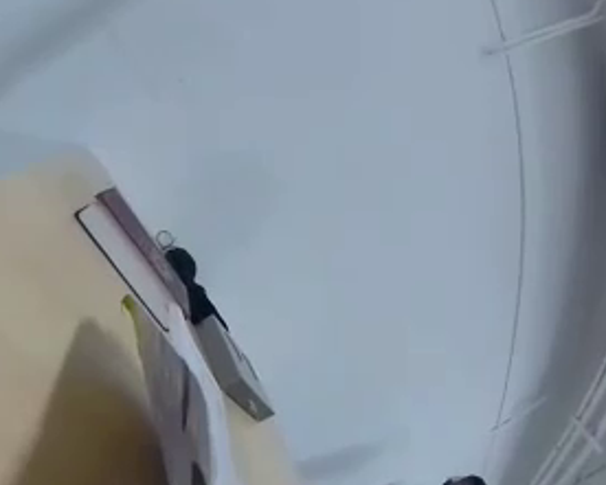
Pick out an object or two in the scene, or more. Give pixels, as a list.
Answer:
- raised page [172,398]

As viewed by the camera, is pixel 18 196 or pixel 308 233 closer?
pixel 18 196

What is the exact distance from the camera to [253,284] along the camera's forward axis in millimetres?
1067

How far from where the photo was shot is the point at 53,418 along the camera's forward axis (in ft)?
0.44

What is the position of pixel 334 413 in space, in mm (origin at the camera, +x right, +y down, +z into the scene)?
(186, 803, 1480)

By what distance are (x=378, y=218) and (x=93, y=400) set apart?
109.6cm

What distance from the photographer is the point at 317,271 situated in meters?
1.15

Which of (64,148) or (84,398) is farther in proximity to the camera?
(64,148)

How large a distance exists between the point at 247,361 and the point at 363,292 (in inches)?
24.14

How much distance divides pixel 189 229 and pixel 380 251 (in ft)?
2.19

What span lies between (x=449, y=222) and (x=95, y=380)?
134.5 cm

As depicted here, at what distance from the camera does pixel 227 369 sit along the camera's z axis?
0.58 metres

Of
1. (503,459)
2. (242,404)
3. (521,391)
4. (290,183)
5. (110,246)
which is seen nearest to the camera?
(110,246)

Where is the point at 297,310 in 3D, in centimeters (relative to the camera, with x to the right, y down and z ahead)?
(-1.5, 23.6, 117.3)

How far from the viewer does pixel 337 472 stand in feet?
5.68

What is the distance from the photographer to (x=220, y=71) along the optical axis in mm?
840

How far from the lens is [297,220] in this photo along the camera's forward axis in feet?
3.48

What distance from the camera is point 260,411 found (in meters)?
0.68
